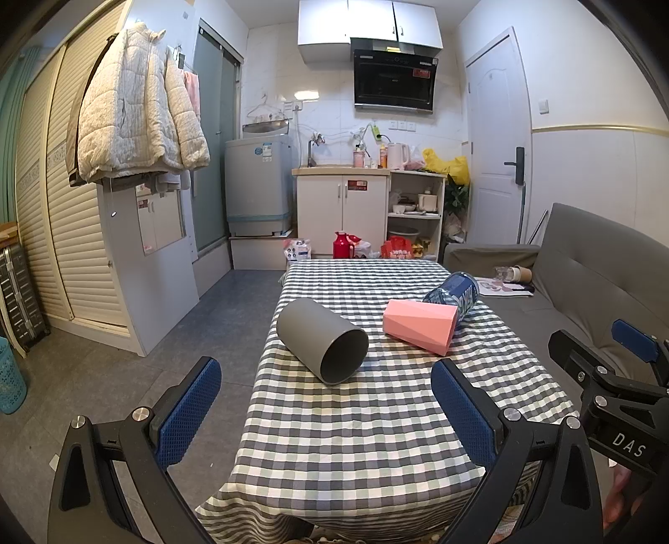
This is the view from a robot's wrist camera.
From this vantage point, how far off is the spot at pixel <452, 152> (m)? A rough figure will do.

2.00 m.

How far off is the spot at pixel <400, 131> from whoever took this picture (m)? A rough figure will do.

1.99 m.

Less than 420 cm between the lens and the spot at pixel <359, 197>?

Yes.

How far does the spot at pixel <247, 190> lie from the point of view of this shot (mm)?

1850 mm.

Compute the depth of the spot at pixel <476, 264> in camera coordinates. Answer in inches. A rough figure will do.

42 in.

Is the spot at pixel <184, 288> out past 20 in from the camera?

Yes.

